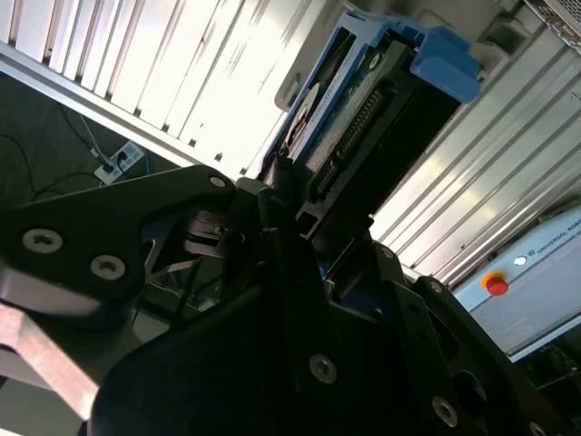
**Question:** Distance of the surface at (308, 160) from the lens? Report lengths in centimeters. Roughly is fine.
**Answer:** The surface at (308, 160) is at a depth of 14 centimeters.

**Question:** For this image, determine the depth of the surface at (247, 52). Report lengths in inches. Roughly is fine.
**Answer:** The surface at (247, 52) sits 17 inches from the camera.

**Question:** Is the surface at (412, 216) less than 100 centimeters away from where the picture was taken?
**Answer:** yes

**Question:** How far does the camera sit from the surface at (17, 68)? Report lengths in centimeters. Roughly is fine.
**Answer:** Relative to the camera, the surface at (17, 68) sits at a depth of 45 centimeters.

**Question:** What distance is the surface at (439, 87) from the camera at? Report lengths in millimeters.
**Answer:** The camera is separated from the surface at (439, 87) by 100 millimeters.

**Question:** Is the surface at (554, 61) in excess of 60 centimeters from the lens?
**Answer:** no

